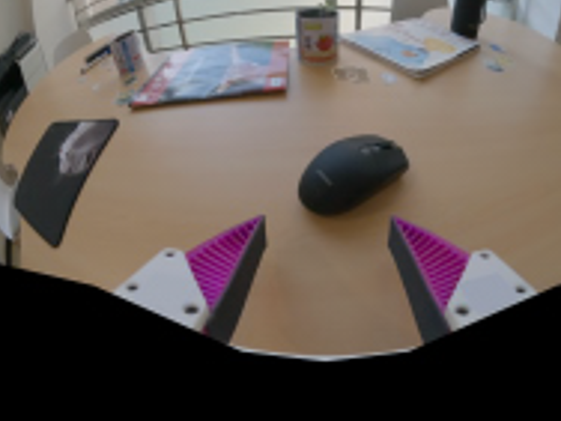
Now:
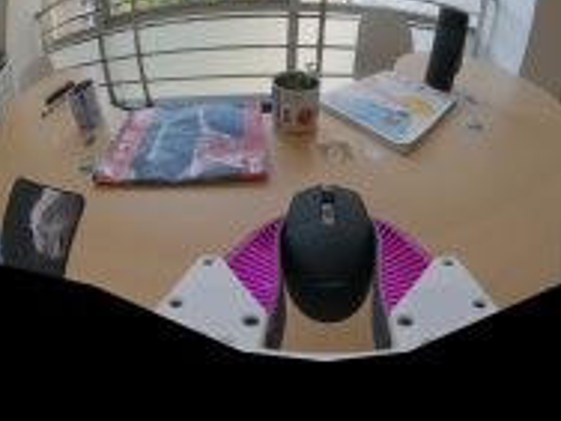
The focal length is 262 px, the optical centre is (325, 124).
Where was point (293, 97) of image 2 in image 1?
[313, 24]
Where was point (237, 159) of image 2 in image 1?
[261, 78]
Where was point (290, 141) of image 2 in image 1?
[312, 66]
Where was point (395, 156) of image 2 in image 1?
[409, 82]
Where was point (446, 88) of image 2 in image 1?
[470, 36]
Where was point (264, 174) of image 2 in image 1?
[283, 88]
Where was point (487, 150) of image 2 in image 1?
[506, 88]
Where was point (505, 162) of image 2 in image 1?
[524, 101]
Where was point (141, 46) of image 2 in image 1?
[182, 13]
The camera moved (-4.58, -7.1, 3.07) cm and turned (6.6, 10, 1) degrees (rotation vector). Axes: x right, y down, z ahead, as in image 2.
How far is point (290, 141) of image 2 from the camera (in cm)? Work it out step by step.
Same point in image 1: (312, 66)
Lens distortion: small
With the camera's turn undone = (312, 66) rotated by (-6.6, -10, -1) degrees = (265, 97)
Disparity in y = 97 - 141 = -44 px
Pixels from centre = 97 - 124 = -27 px
Depth = (focal length × move down - pixels from centre × move ahead) / disparity = (262 × (-7.1) - (-27) × 3.07) / (-44) = (-1860.2 - (-82.89)) / (-44) = -1777.31 / (-44) = 40.4 cm
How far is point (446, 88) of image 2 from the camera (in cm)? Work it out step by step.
Same point in image 1: (470, 36)
Lens distortion: too large to triangulate
Depth by eye ≈ 62.0 cm
